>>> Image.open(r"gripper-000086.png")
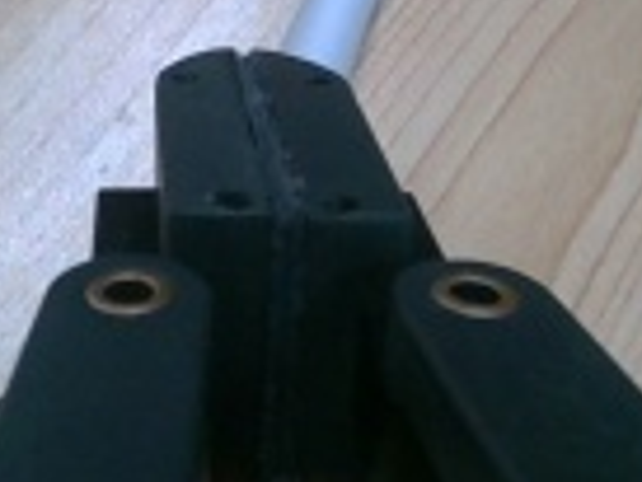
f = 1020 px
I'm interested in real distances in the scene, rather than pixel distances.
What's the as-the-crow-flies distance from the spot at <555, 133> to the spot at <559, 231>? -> Around 0.7 inches.
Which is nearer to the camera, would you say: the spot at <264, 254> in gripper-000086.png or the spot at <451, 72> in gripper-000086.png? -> The spot at <264, 254> in gripper-000086.png, I think.
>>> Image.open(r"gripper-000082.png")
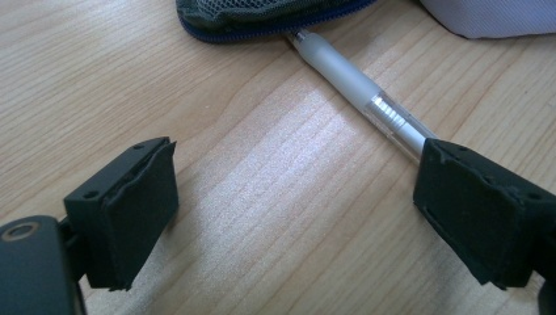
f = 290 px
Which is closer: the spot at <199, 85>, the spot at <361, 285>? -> The spot at <361, 285> is closest.
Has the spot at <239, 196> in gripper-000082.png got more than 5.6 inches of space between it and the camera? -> No.
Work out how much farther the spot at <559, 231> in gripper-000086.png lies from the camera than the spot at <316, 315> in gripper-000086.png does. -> by 2.8 inches
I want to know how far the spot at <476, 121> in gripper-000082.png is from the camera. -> It's roughly 4.5 inches from the lens.
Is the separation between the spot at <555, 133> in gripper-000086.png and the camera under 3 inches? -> No.
